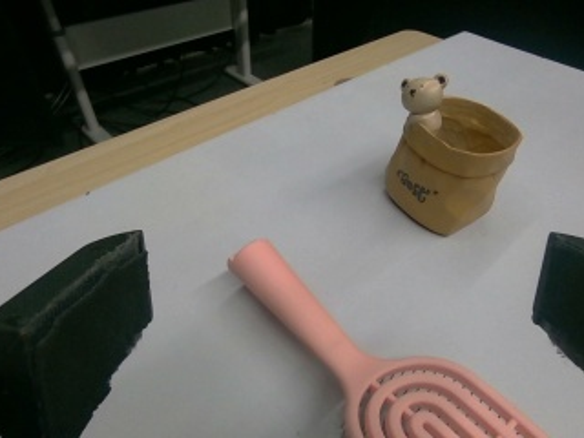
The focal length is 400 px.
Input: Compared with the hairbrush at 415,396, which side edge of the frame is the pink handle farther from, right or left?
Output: right
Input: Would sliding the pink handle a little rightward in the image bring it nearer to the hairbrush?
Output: yes
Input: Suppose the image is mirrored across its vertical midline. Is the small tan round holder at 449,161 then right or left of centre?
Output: left
